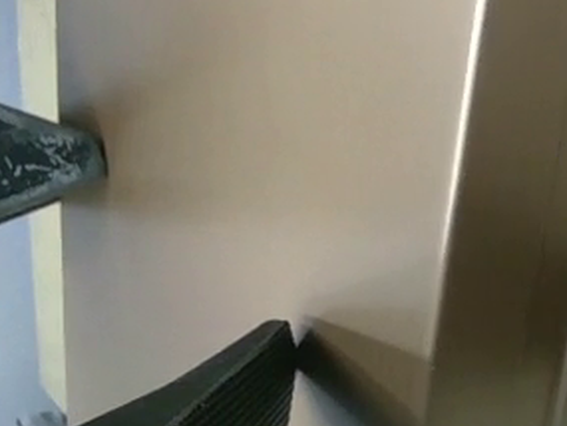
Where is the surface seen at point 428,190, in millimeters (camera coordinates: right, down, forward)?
(19, -3, 113)

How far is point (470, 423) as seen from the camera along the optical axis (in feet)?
0.412

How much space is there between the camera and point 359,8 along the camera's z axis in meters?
0.123

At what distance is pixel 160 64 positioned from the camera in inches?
7.98

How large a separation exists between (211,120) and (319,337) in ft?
0.178

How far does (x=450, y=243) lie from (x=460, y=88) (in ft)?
0.067

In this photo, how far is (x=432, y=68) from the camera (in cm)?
10.9

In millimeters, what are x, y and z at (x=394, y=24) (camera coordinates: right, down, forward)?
(15, -25, 116)

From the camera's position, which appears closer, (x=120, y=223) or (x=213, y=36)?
(x=213, y=36)

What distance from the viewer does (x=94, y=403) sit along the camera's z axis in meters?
0.292

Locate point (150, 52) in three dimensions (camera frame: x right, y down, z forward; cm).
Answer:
(-2.9, -3.7, 20.7)

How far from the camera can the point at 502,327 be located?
12.1 cm

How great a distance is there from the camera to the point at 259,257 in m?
0.164

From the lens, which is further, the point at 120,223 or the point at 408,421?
the point at 120,223

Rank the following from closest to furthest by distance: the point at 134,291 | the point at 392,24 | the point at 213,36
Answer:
the point at 392,24
the point at 213,36
the point at 134,291

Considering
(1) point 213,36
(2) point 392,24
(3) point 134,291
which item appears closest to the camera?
(2) point 392,24

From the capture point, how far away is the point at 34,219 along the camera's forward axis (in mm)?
678

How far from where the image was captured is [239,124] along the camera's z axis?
0.546ft

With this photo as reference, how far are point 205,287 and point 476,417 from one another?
8.0 cm

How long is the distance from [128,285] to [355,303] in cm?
12.0

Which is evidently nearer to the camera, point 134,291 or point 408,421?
point 408,421

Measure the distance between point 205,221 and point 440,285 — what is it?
83 mm

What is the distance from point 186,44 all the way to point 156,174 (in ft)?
0.125
